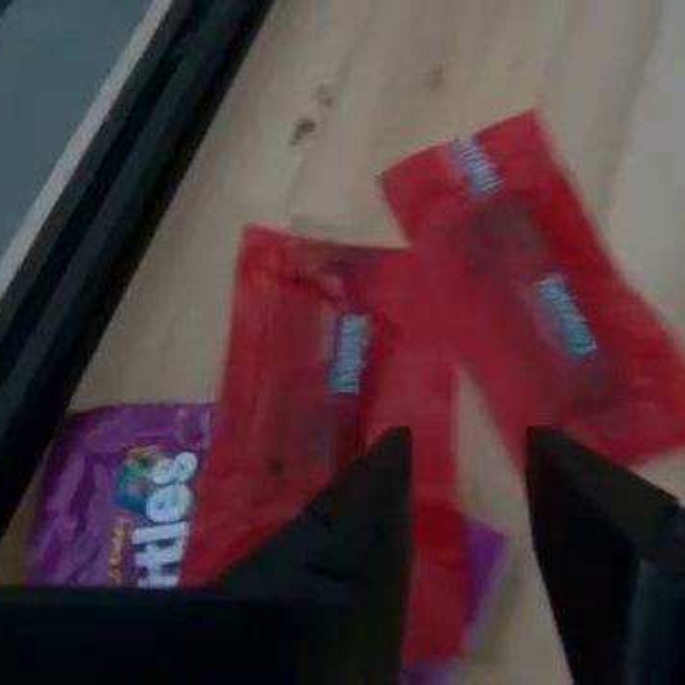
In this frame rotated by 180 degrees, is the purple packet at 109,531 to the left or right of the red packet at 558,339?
right
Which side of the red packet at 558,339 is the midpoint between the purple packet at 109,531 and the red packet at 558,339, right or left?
left
